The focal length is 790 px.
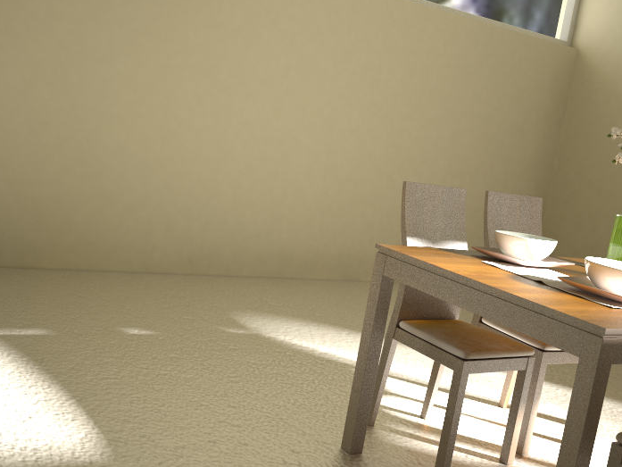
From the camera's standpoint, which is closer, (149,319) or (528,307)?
(528,307)

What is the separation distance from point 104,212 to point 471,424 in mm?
2716

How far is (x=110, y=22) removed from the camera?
4808mm

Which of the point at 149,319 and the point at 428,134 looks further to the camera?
the point at 428,134

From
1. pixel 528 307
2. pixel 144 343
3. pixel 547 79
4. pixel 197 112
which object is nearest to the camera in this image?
pixel 528 307

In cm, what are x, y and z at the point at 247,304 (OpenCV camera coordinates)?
(-40, 44, 494)

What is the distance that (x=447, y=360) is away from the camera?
2943mm

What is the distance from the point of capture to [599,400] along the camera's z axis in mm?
2160

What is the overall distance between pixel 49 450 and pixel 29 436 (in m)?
0.12

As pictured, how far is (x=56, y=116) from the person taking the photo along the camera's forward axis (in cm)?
476

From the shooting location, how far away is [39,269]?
491cm

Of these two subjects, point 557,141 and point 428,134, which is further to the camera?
point 557,141

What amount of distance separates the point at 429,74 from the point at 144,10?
2396 mm

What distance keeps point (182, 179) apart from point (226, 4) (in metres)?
1.19

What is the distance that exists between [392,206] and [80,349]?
329 centimetres

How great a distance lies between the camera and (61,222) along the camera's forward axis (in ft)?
16.1

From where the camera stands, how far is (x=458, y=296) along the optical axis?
8.42ft

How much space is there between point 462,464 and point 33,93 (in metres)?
3.23

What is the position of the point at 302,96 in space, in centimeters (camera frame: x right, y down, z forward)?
(-6, -98, 565)

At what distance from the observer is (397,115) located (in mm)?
6150

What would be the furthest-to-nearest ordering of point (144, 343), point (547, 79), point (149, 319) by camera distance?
point (547, 79) → point (149, 319) → point (144, 343)

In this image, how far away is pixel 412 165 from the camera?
6339 mm

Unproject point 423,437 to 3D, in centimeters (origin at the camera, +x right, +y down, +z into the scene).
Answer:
(46, 83, 329)
